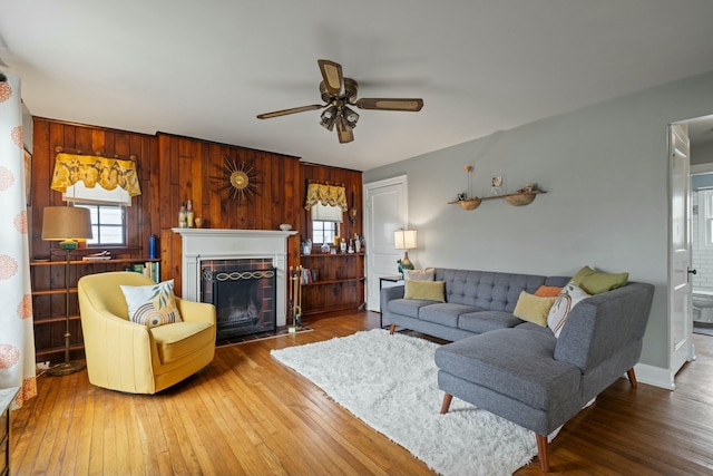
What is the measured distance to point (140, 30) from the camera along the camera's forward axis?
2.07m

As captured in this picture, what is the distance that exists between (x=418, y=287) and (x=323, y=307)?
2.07m

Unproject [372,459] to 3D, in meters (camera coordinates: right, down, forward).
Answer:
(0.09, 1.25, 1.87)

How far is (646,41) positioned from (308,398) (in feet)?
11.4

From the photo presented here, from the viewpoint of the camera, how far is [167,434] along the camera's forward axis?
6.97 feet

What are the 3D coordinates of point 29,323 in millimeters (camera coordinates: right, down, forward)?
(-2391, 627, 2434)

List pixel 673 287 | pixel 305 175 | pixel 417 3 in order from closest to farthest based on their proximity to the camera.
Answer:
1. pixel 417 3
2. pixel 673 287
3. pixel 305 175

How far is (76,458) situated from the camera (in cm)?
188

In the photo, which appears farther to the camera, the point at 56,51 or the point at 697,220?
the point at 697,220

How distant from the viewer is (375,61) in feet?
7.98

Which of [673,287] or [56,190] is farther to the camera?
[56,190]

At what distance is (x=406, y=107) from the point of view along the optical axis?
2490 millimetres

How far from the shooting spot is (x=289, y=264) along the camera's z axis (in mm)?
4941

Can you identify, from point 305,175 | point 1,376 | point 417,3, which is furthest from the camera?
point 305,175

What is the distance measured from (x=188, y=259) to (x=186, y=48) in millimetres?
2516

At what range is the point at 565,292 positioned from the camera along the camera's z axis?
110 inches

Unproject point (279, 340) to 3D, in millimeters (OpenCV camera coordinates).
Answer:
(-956, 1266, 4109)

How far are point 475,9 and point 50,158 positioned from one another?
4283mm

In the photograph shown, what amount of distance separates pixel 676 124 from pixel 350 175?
4.29 metres

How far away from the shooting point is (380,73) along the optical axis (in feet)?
8.52

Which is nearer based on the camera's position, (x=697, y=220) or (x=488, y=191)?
(x=488, y=191)

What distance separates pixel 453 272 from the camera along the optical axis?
4.29 m

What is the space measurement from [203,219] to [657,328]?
16.1ft
